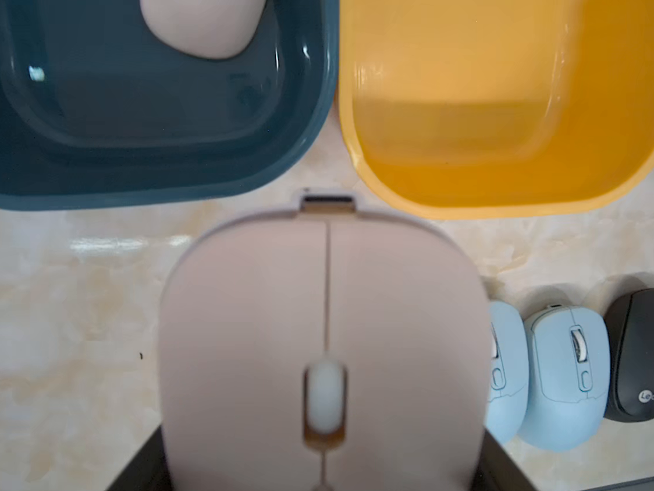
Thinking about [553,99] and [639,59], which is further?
[553,99]

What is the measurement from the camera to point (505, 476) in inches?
2.72

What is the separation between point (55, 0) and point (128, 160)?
0.241 feet

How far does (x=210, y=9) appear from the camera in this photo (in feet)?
0.532

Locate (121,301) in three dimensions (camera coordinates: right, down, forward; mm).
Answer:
(-118, 29, 228)

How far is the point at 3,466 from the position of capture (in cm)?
24.7

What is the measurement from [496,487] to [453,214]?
11.9 cm

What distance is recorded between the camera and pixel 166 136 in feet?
0.648

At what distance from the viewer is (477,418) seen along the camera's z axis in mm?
70

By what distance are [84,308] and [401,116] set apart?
207 millimetres

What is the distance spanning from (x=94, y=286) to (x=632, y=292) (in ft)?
1.207

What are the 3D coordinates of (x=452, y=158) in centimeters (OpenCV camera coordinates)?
(7.4, -4.9, 22.9)

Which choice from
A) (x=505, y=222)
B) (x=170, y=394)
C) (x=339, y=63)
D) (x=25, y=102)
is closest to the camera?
(x=170, y=394)

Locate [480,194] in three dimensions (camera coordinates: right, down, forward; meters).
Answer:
(0.074, -0.024, 0.188)

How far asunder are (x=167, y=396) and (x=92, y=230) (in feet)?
0.593

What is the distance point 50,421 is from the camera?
0.244 metres

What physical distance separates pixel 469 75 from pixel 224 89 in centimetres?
13.6

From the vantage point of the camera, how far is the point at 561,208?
0.182m

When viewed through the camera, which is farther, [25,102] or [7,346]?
[7,346]

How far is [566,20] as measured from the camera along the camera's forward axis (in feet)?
0.698

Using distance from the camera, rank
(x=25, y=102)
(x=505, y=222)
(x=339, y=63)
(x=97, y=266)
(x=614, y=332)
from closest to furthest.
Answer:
(x=339, y=63) → (x=25, y=102) → (x=97, y=266) → (x=505, y=222) → (x=614, y=332)

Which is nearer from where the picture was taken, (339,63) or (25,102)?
(339,63)

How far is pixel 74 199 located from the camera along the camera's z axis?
145mm
